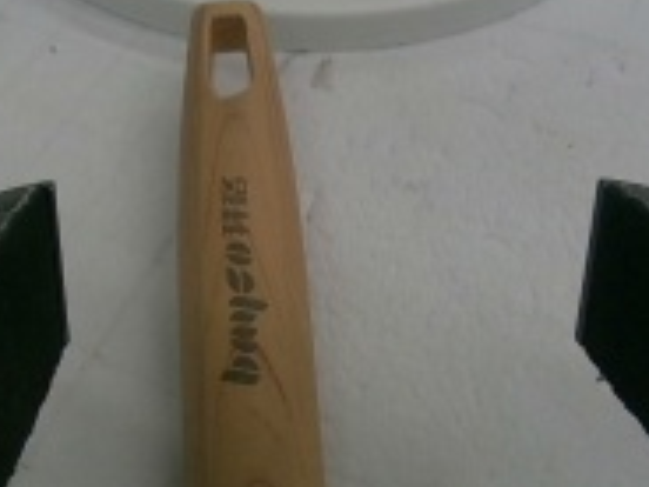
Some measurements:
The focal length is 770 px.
Input: Find the difference in distance from the camera, the spot at pixel x=439, y=280 versus the wooden handle at x=252, y=308.
Output: 30mm.
Input: the spot at pixel x=382, y=474 vs the spot at pixel x=548, y=178, which is further away
Output: The spot at pixel x=548, y=178.
Input: How far into the scene is the spot at pixel x=523, y=344, counting from the camera?
Output: 154mm.
